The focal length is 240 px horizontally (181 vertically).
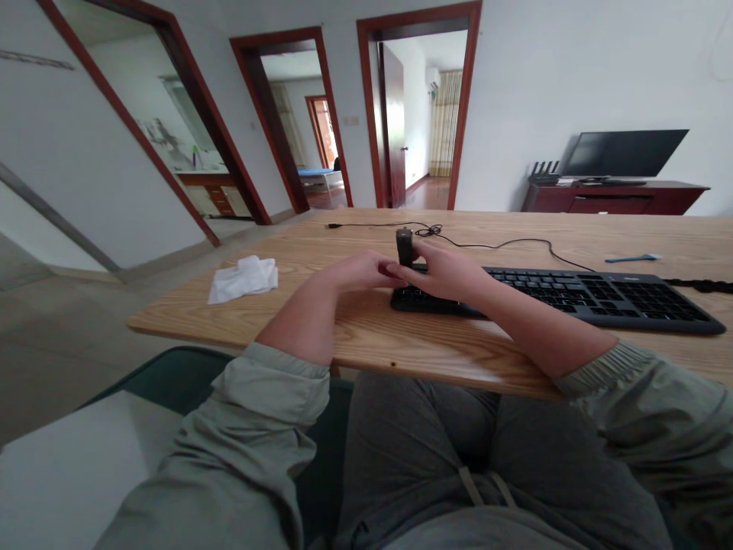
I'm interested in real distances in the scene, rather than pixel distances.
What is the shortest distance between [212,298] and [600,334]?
1.746 ft

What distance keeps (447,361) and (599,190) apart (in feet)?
8.347

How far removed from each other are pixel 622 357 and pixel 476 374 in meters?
0.129

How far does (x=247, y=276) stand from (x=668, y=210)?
2.898 meters

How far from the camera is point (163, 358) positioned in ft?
2.595

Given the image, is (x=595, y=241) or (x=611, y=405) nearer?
(x=611, y=405)

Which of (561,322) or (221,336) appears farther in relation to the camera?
(221,336)

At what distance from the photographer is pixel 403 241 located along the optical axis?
266mm

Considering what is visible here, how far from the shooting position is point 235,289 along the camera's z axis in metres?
0.453

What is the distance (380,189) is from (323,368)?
277.1cm

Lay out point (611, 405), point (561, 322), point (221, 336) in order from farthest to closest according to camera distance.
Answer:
1. point (221, 336)
2. point (561, 322)
3. point (611, 405)

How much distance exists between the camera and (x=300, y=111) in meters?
4.897

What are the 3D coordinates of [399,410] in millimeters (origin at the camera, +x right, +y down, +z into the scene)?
(62, 323, 427)

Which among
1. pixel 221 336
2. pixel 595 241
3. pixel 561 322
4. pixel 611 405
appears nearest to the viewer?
pixel 611 405

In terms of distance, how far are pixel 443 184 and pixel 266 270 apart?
19.485 feet

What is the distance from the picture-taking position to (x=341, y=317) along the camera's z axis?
35.3cm

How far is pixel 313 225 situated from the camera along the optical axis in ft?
2.502

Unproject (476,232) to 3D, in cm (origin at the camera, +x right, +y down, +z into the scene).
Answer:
(29.5, -15.1, 59.2)

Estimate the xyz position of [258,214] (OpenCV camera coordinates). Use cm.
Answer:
(-124.1, -94.0, 294.4)

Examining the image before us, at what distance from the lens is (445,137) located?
16.679ft

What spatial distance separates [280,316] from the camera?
28.4 centimetres

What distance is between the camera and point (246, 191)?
2675 mm

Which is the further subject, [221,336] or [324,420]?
[324,420]
